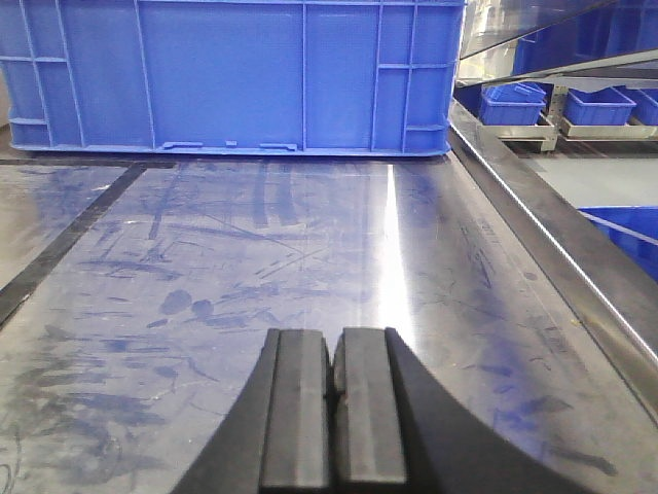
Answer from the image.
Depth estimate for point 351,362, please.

It's about 9.7cm away.

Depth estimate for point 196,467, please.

It's about 7.0cm away.

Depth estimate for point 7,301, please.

It's about 24.9cm away.

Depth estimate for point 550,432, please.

It's about 18.6cm away.

